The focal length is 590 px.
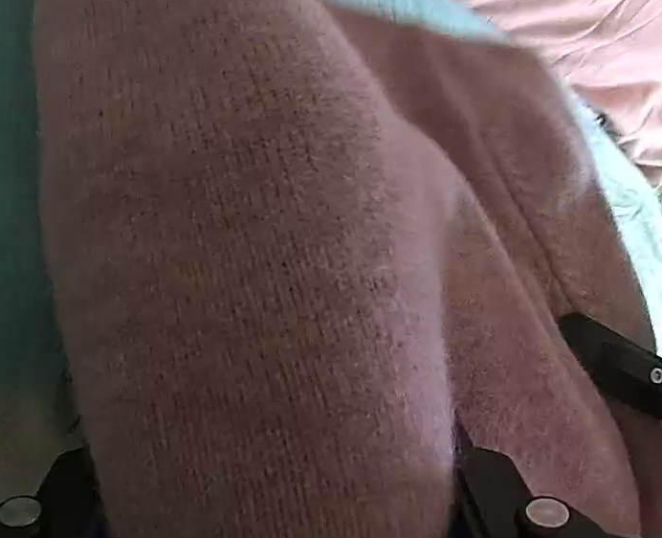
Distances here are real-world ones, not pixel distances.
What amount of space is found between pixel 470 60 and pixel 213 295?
181 millimetres

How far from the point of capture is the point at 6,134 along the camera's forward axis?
0.144 meters

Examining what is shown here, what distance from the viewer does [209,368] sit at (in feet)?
0.289

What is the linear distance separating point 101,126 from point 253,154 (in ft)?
0.100

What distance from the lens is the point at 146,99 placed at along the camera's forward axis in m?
0.102

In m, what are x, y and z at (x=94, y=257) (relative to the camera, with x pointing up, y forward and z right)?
(0.002, 0.095, -0.040)

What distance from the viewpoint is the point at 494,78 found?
0.230 metres

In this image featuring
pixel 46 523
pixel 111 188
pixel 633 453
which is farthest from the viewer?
pixel 633 453

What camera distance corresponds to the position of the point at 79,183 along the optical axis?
10.0 cm

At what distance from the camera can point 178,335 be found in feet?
0.294

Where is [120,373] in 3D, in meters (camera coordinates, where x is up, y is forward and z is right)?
(-0.017, 0.088, -0.033)

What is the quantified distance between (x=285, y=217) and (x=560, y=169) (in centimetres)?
16.5

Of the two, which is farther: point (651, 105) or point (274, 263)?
point (651, 105)

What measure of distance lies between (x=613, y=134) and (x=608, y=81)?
0.077 metres

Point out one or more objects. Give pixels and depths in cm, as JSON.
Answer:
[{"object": "mauve knitted garment", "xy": [256, 273], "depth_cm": 9.4}]

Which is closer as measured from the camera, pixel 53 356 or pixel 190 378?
pixel 190 378

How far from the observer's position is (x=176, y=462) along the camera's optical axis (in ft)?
0.272

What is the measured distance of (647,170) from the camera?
0.701m
